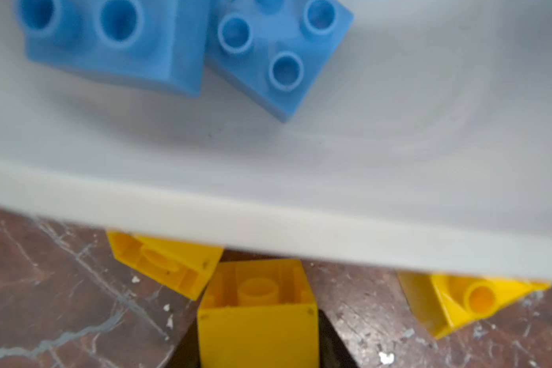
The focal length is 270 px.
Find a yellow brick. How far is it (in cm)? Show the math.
Pixel: (258, 310)
Edge pixels: (199, 339), (318, 335)
Apparent size = √((318 - 199)² + (339 - 335)²) = 119 px
Physical size ≈ 3.2 cm
Distance = focal length · physical size / apparent size = 270 · 3.2 / 119 = 7.3 cm
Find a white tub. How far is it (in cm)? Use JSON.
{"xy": [479, 74], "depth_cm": 8.8}
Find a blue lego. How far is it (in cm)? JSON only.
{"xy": [113, 0], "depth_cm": 4.8}
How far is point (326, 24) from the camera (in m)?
0.073
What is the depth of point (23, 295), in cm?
10.2
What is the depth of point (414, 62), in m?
0.091
